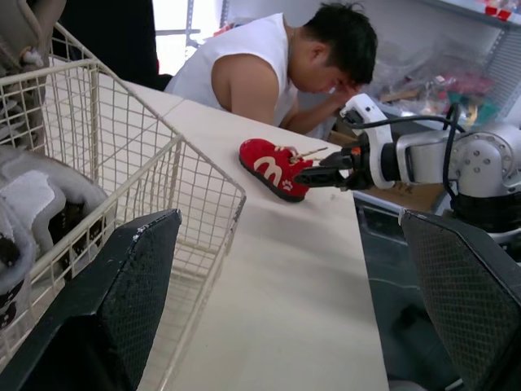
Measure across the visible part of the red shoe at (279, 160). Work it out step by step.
Physical size ≈ 6.9 cm
Endpoints: (264, 183), (289, 147)
Size in the image = sqrt((289 - 264)^2 + (183 - 147)^2) = 44 px
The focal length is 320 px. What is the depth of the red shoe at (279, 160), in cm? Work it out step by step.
Distance from the camera = focal length * physical size / size in the image = 320 * 6.9 / 44 = 50.2 cm
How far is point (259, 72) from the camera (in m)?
0.79
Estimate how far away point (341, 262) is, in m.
0.41
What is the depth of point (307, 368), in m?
0.28
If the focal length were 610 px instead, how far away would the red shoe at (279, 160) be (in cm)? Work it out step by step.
Distance from the camera = focal length * physical size / size in the image = 610 * 6.9 / 44 = 95.7 cm
